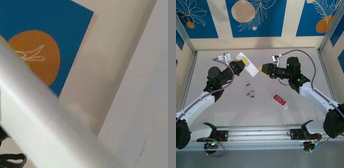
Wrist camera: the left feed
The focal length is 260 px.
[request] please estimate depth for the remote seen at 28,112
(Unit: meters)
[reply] 0.120 meters
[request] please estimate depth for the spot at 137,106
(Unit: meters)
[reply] 0.616 meters
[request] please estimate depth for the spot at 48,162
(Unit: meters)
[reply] 0.131 meters
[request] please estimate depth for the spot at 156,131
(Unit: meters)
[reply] 0.525 meters
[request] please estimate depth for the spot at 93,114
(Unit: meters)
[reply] 0.792 meters
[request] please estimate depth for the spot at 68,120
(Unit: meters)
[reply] 0.117 meters
